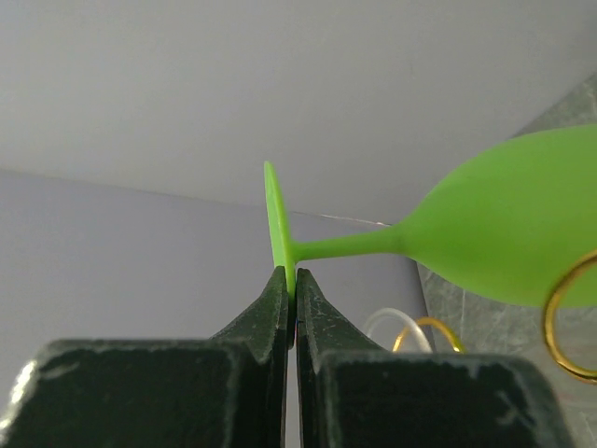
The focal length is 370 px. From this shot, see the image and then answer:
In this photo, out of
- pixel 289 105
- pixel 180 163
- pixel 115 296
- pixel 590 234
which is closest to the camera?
pixel 590 234

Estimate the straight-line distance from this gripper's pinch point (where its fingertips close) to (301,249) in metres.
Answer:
0.01

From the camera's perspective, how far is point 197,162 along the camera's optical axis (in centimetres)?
52.3

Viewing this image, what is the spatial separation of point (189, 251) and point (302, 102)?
27.1 centimetres

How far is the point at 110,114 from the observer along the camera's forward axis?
43.5cm

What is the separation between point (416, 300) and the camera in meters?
0.67

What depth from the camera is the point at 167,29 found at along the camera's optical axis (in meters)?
0.35

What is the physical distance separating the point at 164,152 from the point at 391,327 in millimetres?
454

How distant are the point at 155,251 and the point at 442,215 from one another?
1.525ft

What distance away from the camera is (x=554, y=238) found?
0.421 ft

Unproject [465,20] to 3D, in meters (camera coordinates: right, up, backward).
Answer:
(0.170, 0.208, -0.365)

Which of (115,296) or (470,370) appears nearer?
(470,370)

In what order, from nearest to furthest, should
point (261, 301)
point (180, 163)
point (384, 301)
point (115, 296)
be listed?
point (261, 301) < point (115, 296) < point (180, 163) < point (384, 301)

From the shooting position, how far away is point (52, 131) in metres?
0.45

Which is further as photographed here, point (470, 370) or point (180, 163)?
point (180, 163)

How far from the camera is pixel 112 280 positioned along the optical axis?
0.48m

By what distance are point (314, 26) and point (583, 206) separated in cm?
31.4

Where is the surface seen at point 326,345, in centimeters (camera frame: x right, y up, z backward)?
(0.6, -2.4, -7.3)

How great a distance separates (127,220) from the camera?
1.740ft

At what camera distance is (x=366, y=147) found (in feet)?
1.72

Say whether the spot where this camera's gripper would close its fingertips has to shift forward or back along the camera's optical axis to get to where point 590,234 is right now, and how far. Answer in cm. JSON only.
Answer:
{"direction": "back", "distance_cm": 2.3}

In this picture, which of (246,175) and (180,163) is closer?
(180,163)

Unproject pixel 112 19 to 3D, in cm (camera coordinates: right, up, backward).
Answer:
(-17.5, 19.6, -34.1)

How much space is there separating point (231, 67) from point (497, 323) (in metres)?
0.47

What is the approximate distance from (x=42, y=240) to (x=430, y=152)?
55.4 centimetres

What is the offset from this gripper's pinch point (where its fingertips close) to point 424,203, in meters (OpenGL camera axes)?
(0.052, 0.028, -0.002)

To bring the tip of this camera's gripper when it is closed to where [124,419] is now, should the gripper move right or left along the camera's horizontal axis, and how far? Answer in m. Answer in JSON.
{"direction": "left", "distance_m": 0.016}
